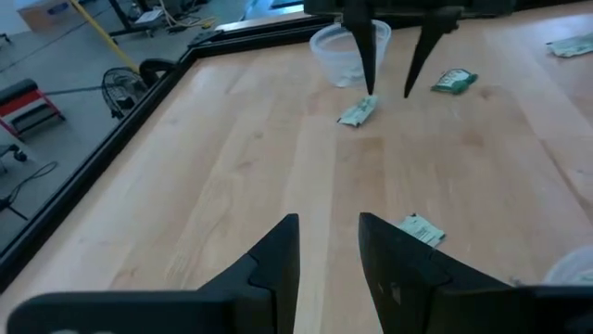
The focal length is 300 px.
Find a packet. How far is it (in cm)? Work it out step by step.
Position in the image: (422, 227)
Edge pixels: (405, 219), (440, 240)
Apparent size = √((440 − 405)² + (240 − 219)²) = 41 px
Actual size ≈ 3.0 cm
Distance from the camera = focal length × actual size / apparent size = 300 × 3.0 / 41 = 22.0 cm
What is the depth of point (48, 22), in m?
5.000
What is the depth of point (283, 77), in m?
0.461
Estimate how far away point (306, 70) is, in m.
0.464
